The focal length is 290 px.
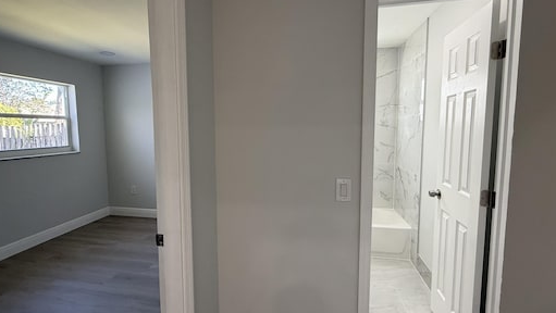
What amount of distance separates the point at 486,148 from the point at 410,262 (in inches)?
82.5

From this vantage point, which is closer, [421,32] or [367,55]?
[367,55]

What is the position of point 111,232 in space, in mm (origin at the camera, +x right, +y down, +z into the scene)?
(-2412, 1091, 4099)

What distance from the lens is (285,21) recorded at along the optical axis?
5.15 ft

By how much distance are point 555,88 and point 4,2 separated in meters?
3.34

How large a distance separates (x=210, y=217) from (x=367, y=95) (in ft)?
3.58

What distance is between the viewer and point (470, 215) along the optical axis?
5.77 ft

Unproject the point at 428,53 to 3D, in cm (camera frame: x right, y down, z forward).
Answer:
(144, -100, 288)

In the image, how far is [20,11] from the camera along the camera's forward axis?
238 cm

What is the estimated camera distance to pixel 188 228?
4.42 ft

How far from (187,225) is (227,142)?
1.80ft

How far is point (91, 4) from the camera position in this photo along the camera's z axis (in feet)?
7.42

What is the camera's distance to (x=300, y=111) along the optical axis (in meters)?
1.61

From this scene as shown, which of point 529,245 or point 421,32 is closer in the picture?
point 529,245

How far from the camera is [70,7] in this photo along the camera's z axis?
2300 mm

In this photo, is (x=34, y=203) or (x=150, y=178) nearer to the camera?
(x=34, y=203)

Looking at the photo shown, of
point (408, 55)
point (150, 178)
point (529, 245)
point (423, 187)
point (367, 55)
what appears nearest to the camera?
point (529, 245)

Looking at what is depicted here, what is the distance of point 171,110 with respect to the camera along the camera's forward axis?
49.4 inches

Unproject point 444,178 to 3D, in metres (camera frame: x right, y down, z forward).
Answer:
(1.17, 0.16, 2.12)

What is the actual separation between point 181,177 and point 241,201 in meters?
0.50

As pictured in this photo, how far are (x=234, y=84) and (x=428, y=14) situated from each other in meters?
2.16

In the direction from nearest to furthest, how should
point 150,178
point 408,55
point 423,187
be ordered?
point 423,187, point 408,55, point 150,178

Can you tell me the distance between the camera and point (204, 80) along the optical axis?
4.97 feet
